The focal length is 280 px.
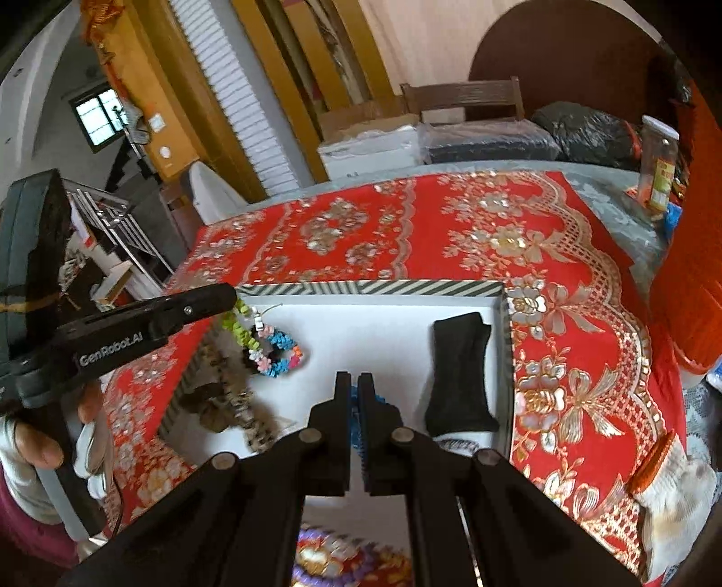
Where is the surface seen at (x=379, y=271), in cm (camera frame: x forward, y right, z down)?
(34.5, 3.8, -4.7)

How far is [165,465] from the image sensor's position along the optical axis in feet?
0.797

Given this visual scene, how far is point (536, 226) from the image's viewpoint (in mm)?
305

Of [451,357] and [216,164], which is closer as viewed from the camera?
[451,357]

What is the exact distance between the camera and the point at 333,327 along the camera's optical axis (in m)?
0.302

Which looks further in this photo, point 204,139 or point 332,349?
point 204,139

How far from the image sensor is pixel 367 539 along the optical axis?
15.3cm

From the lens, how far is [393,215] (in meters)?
0.423

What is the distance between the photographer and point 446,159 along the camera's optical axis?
0.530 meters

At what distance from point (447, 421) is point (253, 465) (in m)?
0.149

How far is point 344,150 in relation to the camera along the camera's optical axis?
612 mm

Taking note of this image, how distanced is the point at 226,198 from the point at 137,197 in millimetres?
2598

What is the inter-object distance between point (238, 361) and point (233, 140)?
1156 mm

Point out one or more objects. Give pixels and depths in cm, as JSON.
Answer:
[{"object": "striped tray", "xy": [375, 287], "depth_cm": 28.2}]

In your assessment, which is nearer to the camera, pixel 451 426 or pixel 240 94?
pixel 451 426

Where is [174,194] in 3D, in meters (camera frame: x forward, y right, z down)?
(1.119, -0.887, -0.584)

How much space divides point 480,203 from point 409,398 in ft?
1.060

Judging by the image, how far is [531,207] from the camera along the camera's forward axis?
33.2 centimetres
